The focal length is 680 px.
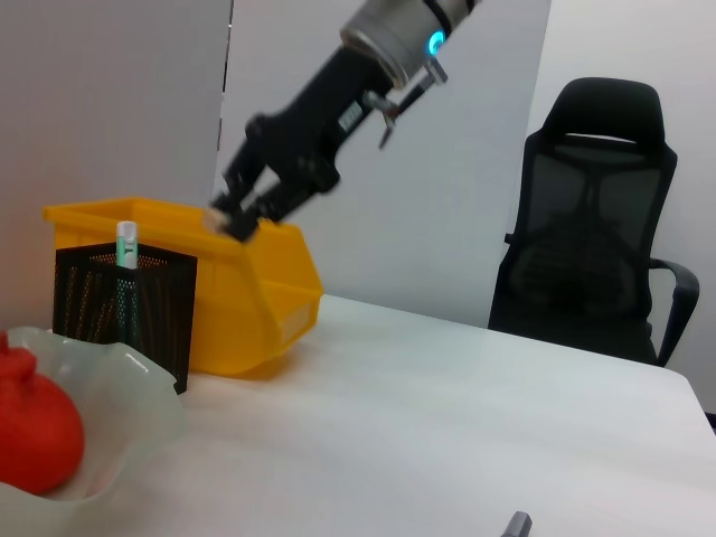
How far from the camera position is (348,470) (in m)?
0.451

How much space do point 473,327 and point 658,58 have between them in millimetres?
1832

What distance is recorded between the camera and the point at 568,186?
2264mm

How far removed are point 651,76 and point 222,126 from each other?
185.5cm

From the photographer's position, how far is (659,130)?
2.170 metres

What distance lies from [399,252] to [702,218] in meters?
1.848

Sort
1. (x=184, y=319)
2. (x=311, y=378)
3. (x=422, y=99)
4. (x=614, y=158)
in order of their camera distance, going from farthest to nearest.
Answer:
(x=614, y=158) > (x=422, y=99) > (x=311, y=378) > (x=184, y=319)

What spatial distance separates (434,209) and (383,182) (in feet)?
0.247

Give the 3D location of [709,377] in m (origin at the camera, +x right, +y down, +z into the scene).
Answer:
(1.292, 0.383, 2.476)

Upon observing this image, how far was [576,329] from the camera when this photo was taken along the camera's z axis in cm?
207.0

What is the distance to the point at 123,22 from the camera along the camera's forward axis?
0.696 m

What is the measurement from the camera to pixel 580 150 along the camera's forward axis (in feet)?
7.382

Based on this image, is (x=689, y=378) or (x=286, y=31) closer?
(x=286, y=31)

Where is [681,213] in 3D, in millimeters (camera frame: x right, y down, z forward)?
(1135, -199, 2359)

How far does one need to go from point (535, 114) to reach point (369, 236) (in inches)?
65.64

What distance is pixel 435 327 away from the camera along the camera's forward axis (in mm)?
818

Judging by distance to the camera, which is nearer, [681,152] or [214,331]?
[214,331]

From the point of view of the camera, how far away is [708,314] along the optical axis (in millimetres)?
2421

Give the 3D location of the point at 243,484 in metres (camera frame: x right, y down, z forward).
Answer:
(-0.065, 0.130, 0.416)

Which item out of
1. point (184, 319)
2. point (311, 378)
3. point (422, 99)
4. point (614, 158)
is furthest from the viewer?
point (614, 158)

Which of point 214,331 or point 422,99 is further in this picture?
point 422,99

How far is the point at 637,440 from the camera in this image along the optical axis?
0.567 meters

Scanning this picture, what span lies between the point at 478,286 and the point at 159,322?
0.504 metres
